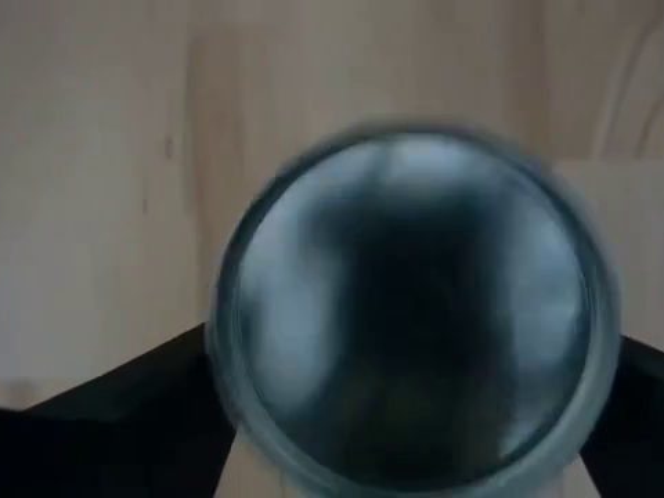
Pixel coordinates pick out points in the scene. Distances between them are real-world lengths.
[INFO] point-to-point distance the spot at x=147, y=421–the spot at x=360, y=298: 37mm
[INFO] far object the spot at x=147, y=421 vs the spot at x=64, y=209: The spot at x=64, y=209
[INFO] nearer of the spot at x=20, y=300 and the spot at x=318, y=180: The spot at x=318, y=180
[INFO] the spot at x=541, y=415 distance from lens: 73mm
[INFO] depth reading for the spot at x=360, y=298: 78mm
